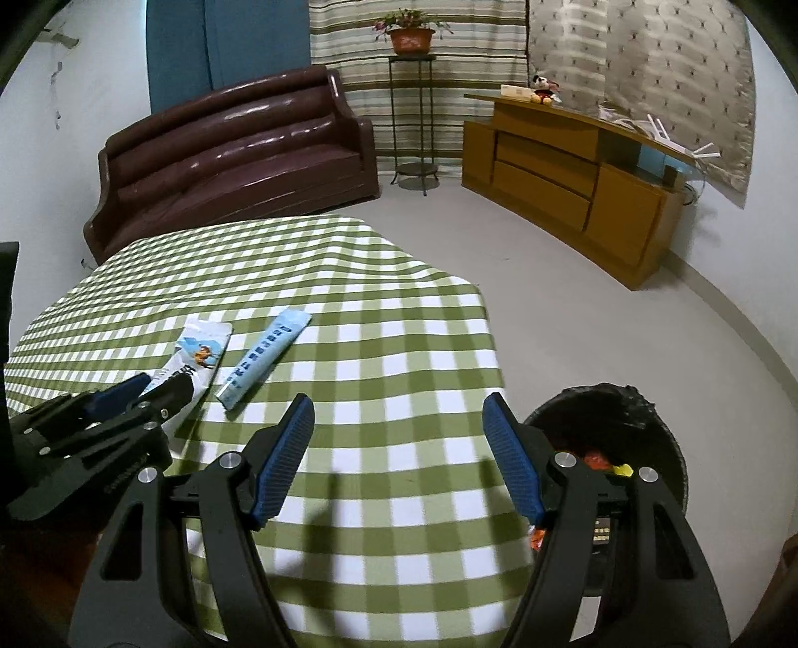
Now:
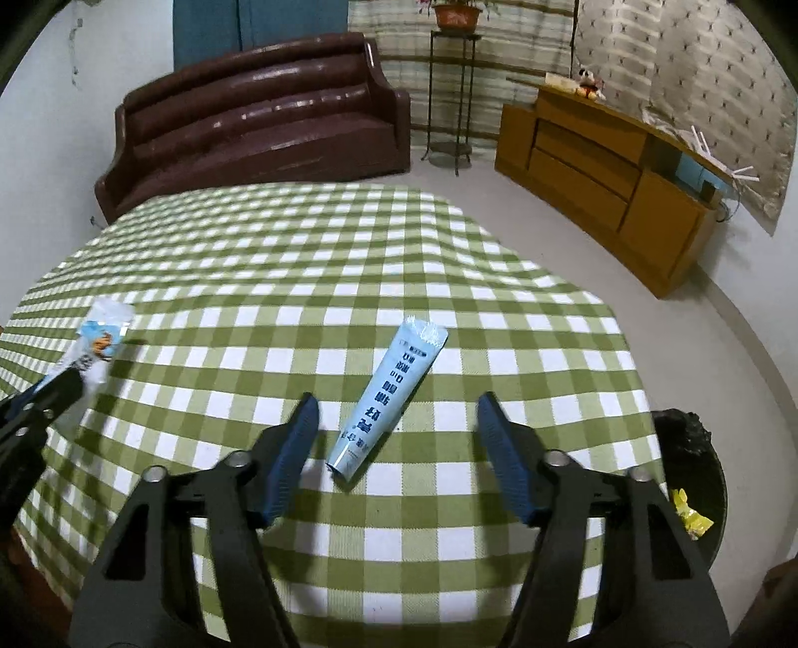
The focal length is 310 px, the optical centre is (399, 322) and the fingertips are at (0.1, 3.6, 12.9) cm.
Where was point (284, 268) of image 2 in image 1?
[224, 287]
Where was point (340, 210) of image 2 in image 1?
[273, 240]
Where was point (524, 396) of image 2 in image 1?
[361, 356]
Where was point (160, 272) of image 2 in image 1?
[140, 298]
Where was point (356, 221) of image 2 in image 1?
[283, 247]
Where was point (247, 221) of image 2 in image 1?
[205, 255]
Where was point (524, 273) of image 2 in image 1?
[407, 270]
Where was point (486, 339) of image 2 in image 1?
[340, 318]
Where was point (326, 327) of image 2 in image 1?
[237, 321]
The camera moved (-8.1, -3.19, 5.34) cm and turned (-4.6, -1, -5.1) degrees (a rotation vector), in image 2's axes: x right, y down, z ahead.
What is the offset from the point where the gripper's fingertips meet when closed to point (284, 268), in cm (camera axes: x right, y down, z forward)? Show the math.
In image 1: (224, 287)
Lens distortion: too large to triangulate
Estimated depth ≈ 22.5 cm
Right of the camera ≈ -8.9 cm
Down from the camera ≈ -4.2 cm
From the fingertips = (right, down, depth) - fingertips = (-8.9, -4.2, 22.5) - (0.1, 3.6, 12.9) = (-9.0, -7.8, 9.6) cm
Between the fingers? no
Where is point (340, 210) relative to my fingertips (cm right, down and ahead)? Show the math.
In image 1: (273, 240)
Lens distortion: too large to triangulate
Estimated depth ≈ 29.1 cm
Right of the camera ≈ -5.9 cm
Down from the camera ≈ -11.2 cm
From the fingertips = (right, down, depth) - fingertips = (-5.9, -11.2, 29.1) - (0.1, 3.6, 12.9) = (-6.0, -14.8, 16.2) cm
Between the fingers? no
